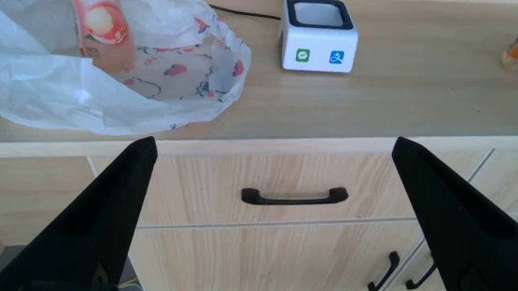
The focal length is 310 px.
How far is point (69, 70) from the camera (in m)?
0.239
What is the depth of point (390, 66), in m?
0.466
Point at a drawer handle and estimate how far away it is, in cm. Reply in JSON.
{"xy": [251, 194], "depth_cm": 37.0}
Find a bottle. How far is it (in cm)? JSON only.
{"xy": [102, 23], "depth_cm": 37.0}
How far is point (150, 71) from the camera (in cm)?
40.9
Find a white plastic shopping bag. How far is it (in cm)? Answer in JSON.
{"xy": [181, 86], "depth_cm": 38.3}
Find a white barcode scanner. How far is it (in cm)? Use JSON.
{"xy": [317, 33], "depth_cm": 40.7}
